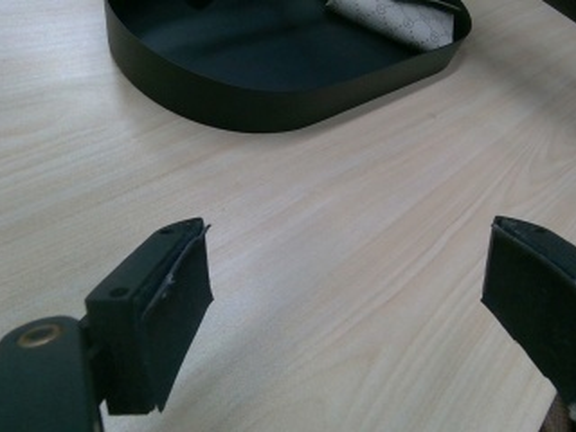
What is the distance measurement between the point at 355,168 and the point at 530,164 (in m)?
0.144

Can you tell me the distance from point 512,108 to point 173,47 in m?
0.262

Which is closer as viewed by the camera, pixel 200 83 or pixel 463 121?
pixel 200 83

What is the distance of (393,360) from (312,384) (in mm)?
37

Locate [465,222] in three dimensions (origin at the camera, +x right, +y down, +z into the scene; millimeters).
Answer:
(102, 4, 219)

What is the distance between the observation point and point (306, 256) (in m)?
0.179

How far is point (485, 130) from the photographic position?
0.915 ft

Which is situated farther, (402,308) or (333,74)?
(333,74)

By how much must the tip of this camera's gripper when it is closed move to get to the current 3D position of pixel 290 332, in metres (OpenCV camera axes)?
(-0.015, 0.039, 0.044)

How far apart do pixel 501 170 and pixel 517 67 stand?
16.6 cm

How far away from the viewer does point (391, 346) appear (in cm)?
16.4

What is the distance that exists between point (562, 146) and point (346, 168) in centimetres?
20.3

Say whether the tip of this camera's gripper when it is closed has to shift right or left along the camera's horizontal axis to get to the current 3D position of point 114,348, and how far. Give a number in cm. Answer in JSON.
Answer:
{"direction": "left", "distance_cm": 4.6}

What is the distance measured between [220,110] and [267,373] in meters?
0.127

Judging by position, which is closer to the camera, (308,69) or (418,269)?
(418,269)

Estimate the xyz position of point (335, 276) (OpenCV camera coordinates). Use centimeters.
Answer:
(2.2, 2.7, 17.7)

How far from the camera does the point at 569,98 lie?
1.157 ft

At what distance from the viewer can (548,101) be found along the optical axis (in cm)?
33.5

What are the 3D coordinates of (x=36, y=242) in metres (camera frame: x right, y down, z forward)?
(-0.095, 0.010, 0.153)

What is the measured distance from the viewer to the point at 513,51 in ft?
1.234

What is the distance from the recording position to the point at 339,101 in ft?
0.760

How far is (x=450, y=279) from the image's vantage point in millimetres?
192

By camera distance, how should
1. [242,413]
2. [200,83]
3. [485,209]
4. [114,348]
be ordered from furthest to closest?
[485,209] > [200,83] > [242,413] > [114,348]

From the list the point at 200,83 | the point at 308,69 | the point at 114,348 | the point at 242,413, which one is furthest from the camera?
the point at 308,69

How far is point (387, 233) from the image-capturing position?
199mm

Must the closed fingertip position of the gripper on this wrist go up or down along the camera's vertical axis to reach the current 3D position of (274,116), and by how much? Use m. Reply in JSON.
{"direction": "up", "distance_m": 0.060}

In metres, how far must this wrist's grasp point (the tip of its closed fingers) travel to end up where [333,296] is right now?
0.064
